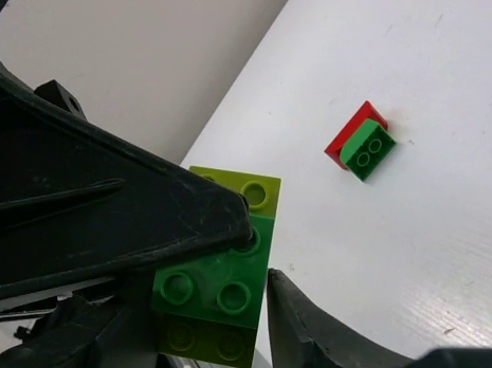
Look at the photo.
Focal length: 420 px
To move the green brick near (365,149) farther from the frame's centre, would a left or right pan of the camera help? left
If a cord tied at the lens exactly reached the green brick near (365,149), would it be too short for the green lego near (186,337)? no
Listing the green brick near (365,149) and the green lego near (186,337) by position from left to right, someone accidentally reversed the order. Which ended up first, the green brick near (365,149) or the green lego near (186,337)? the green brick
